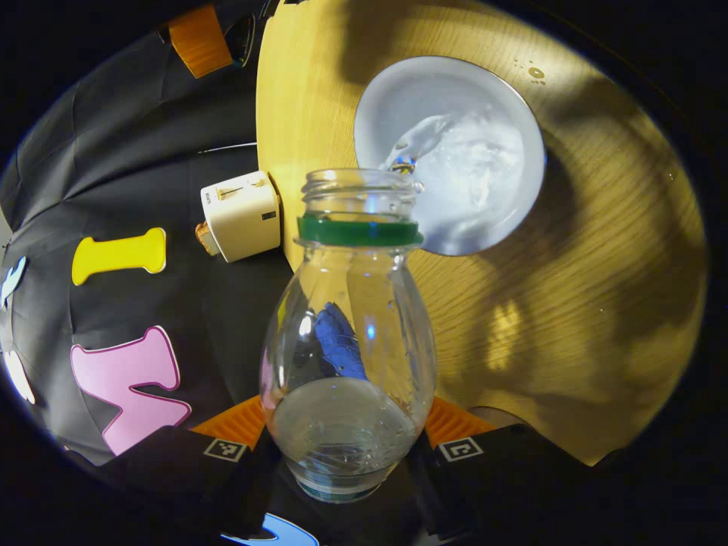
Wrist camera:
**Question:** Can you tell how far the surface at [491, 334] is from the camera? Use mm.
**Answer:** 147 mm

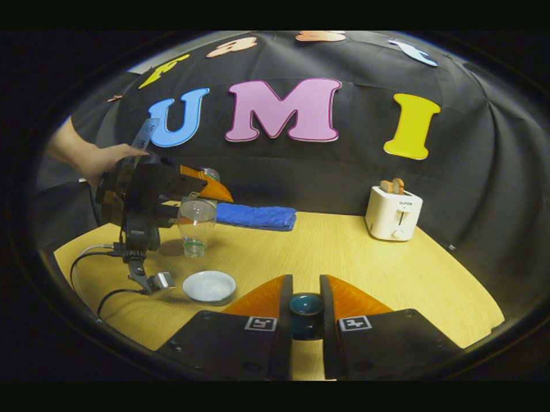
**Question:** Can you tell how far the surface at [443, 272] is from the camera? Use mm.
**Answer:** 259 mm

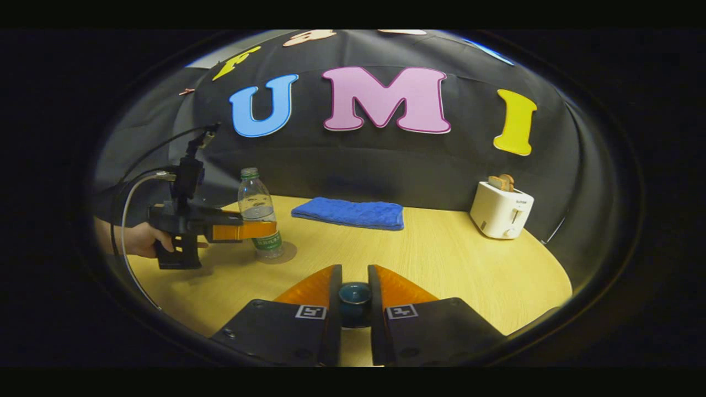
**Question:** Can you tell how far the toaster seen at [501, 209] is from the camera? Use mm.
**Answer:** 344 mm

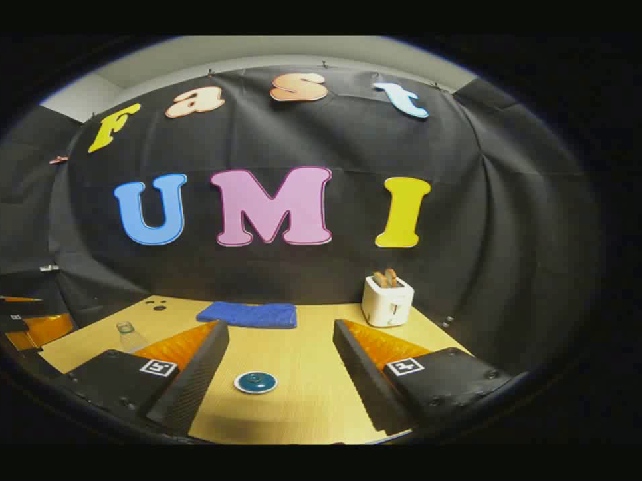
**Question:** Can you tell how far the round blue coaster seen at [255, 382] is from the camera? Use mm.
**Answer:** 347 mm

